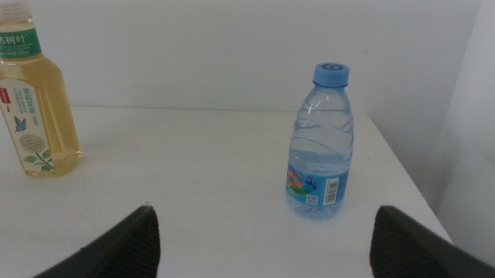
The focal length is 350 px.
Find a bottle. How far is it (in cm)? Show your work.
Location: (320, 150)
Opposite edges: (308, 217), (336, 64)
Span in the image = sqrt((336 - 308)^2 + (217 - 64)^2) = 156 px
True span: about 16.0 cm
Depth = focal length * true span / span in the image = 350 * 16.0 / 156 = 35.9 cm
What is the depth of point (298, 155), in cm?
35.0
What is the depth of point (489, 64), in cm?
52.3
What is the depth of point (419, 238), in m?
0.092
